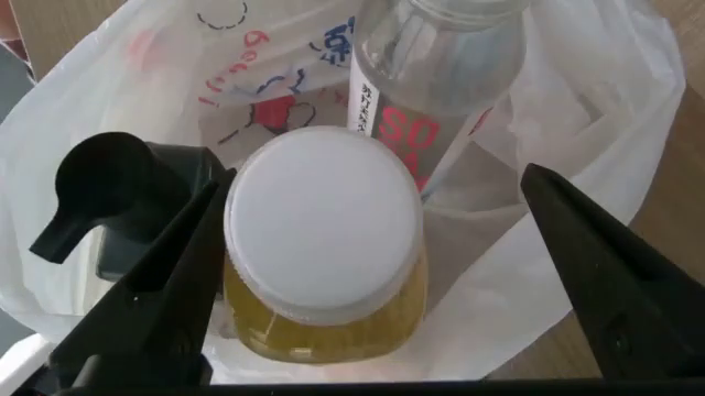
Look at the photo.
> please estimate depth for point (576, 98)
About 225 millimetres
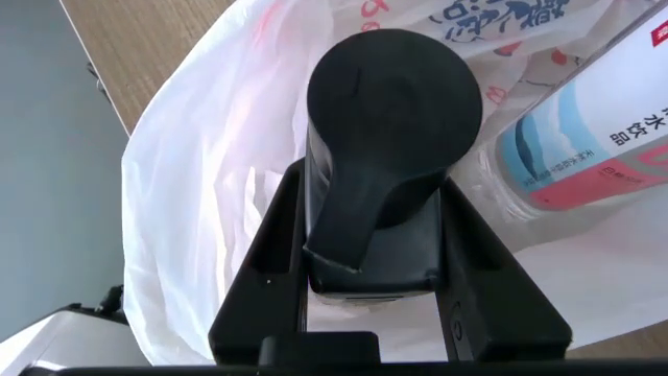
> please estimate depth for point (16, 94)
About 763 millimetres
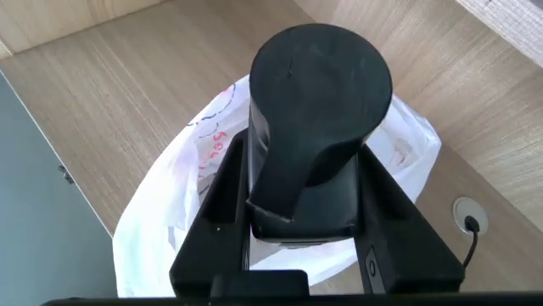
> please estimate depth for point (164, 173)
About 257 millimetres
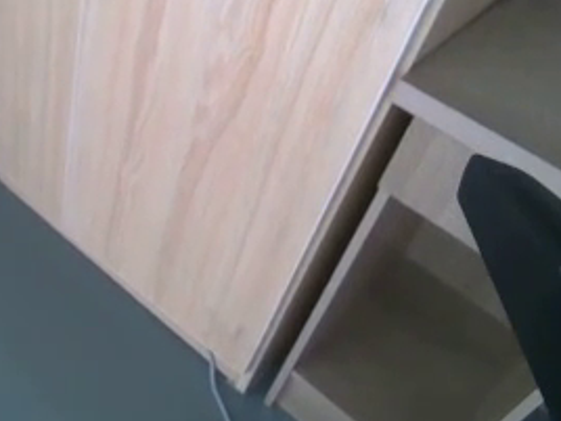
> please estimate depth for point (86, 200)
About 1016 millimetres
